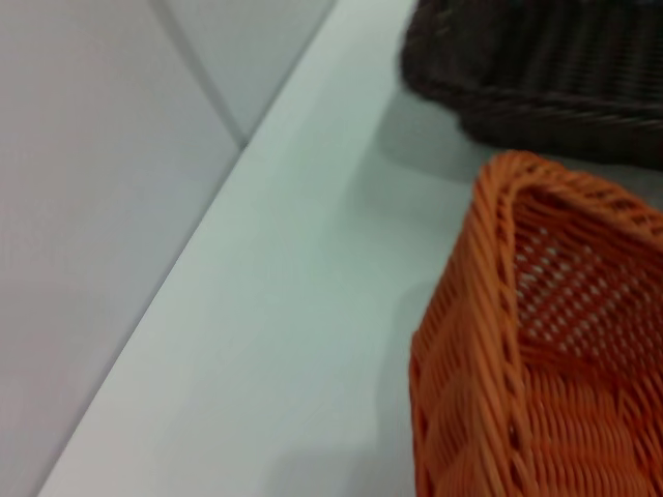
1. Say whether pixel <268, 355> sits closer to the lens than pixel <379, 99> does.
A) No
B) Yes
B
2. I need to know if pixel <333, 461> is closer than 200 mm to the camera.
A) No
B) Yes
A
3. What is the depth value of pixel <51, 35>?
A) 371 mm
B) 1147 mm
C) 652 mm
A
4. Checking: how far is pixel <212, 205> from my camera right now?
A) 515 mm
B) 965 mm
A
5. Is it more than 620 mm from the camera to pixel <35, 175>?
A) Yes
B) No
B
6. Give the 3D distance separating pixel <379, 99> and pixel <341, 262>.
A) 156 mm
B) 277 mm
A
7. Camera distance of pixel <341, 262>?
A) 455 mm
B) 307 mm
A
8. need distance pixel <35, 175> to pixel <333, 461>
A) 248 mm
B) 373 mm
A
